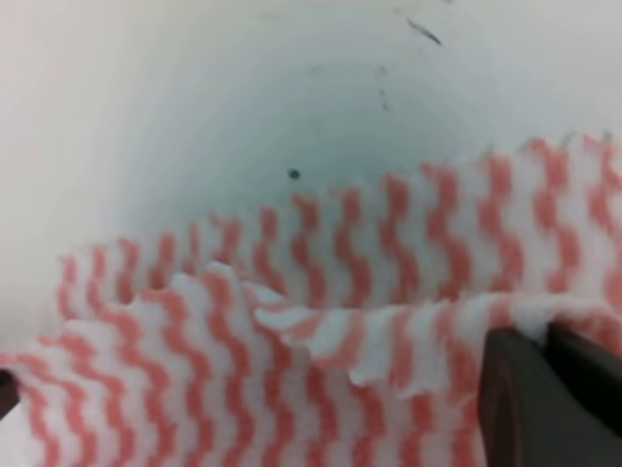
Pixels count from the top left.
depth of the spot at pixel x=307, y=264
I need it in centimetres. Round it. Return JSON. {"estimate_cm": 17}
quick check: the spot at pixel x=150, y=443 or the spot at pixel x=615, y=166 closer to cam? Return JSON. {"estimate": "spot at pixel x=615, y=166"}
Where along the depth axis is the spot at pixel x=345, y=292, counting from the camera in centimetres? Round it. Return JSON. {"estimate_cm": 16}
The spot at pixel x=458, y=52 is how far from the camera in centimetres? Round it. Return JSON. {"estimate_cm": 18}
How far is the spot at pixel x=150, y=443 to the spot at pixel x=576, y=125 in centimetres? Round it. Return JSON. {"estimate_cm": 15}
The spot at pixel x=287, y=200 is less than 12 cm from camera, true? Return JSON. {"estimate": false}
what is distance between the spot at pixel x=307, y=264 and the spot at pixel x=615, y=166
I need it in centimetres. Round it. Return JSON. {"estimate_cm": 8}
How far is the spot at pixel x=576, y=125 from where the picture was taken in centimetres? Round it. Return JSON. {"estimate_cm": 17}
